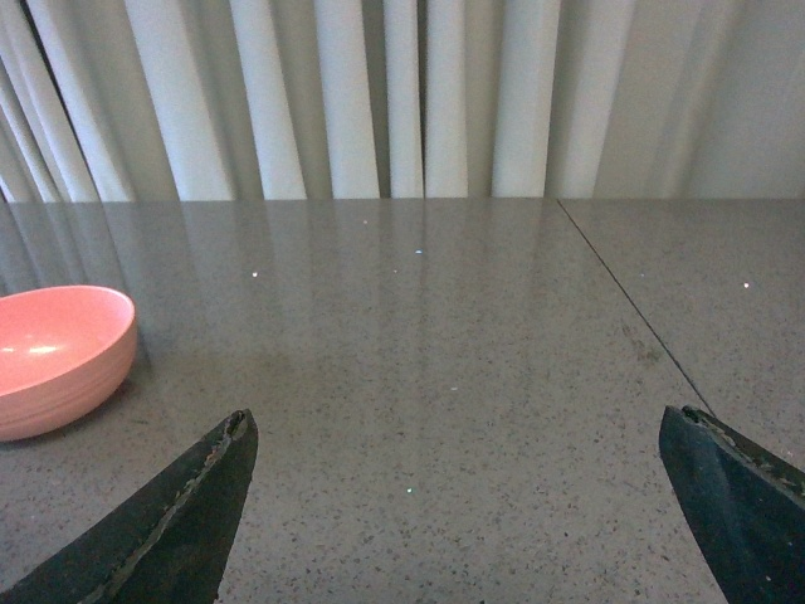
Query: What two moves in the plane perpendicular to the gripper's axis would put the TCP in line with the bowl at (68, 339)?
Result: left by 266 mm, then down by 142 mm
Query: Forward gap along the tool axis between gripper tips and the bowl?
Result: 242 mm
